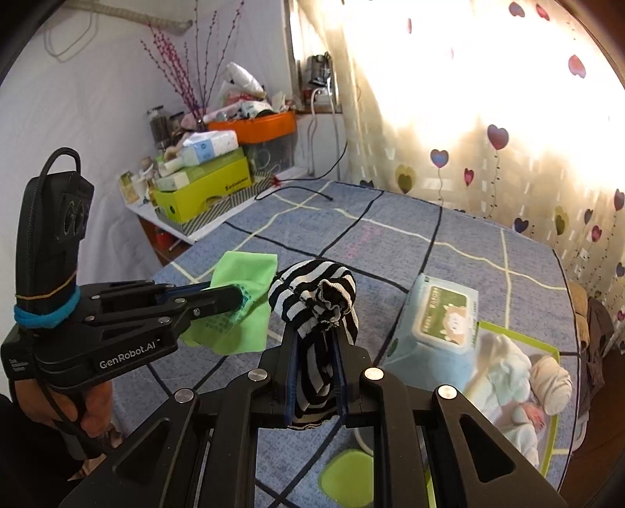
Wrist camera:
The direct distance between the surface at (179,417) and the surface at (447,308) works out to 26 cm.
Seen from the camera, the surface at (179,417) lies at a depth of 5 cm.
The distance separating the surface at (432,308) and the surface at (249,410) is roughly 23 cm.
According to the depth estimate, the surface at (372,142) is 56 cm from the camera.
